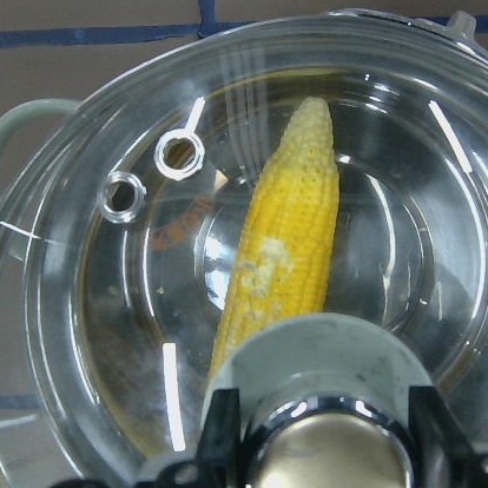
Prompt: Based on this wrist cam shot, is the corn left of where the TCP is now?
Response: Yes

Prompt: How much more forward travel do the fingers need to be level with the lid? Measure in cm. Number only.
Response: 11.0

Prompt: What translation, sideways and vertical only, points the jaws at the lid? Measure in cm. Number only. Count right and up as positive.
Response: 8.6, 3.4

